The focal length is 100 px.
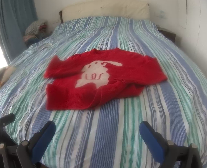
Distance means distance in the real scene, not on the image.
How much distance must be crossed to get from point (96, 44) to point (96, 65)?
0.939 feet

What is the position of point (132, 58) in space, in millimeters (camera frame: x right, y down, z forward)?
(142, -123, 452)

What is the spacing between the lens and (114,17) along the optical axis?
1.330 metres

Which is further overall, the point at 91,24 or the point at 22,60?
the point at 91,24

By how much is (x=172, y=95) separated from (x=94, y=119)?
0.278 metres

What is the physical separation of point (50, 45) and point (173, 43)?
1.241 m

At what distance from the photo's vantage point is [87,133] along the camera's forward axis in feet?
0.715

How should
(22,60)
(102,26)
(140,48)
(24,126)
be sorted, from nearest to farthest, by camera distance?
(24,126)
(140,48)
(22,60)
(102,26)

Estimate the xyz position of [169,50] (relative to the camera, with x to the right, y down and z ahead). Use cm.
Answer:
(44.4, -23.3, 52.4)

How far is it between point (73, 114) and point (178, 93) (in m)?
0.366

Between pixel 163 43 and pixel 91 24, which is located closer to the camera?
pixel 163 43

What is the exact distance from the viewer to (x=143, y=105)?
269 millimetres

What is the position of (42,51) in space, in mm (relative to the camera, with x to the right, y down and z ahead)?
(-551, -316, 751)

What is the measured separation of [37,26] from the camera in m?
1.505

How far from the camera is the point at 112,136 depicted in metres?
0.210

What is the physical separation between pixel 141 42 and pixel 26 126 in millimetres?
827

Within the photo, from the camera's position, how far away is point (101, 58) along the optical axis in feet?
1.604

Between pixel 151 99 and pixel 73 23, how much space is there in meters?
1.723

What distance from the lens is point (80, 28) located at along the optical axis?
1.306m

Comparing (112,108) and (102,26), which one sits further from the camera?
(102,26)

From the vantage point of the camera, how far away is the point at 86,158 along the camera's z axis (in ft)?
0.562

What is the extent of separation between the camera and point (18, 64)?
2.218 feet

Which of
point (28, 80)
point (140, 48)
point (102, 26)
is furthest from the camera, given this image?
point (102, 26)
